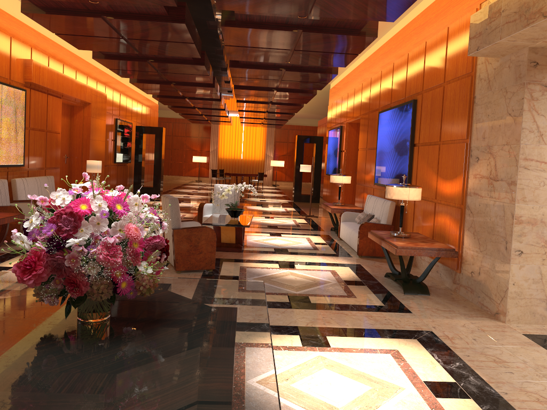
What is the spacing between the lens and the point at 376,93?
9.90 m

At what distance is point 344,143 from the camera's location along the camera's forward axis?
12.9 meters

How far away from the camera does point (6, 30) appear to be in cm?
828

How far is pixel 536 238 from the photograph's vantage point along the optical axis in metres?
4.70

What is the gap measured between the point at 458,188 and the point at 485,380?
2884mm

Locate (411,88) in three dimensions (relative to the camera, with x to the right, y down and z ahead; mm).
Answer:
(2254, -1594, 7757)

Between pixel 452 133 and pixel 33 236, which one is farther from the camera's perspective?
pixel 452 133

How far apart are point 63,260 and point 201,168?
1076 inches

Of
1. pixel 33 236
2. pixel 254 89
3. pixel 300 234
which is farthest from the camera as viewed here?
pixel 254 89

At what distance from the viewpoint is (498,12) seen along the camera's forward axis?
14.7ft

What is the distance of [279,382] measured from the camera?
10.5 ft

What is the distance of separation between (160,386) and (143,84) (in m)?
11.5

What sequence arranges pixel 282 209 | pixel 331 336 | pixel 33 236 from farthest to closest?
pixel 282 209 → pixel 331 336 → pixel 33 236

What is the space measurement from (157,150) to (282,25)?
11.7 metres

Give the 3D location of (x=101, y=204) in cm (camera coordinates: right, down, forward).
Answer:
(-70, 8, 193)

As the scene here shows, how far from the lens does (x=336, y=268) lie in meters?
6.83

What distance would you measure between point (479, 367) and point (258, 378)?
270cm

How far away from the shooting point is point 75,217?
1899 mm

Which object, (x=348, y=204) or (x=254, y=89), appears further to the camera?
(x=254, y=89)

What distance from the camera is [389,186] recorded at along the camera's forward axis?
6024 mm

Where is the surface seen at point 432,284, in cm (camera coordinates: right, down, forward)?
(207, 129, 616)

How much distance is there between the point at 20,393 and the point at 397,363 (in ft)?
9.44

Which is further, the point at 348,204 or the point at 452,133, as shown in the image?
the point at 348,204
